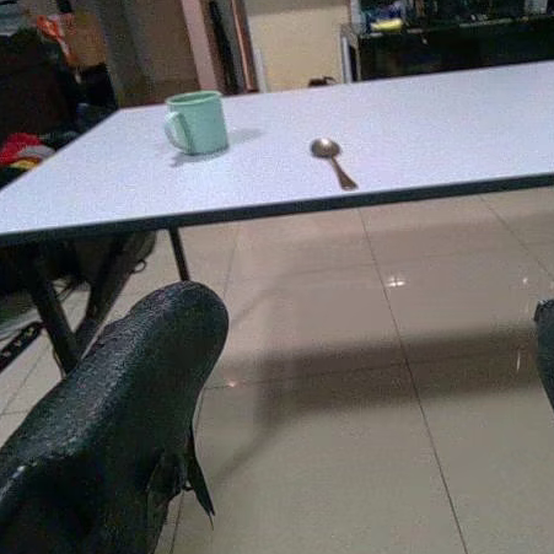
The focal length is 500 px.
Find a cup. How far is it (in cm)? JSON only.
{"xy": [197, 132], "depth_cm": 67.6}
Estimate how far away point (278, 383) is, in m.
1.191
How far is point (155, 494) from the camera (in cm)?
7.0
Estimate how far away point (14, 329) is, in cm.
148.5
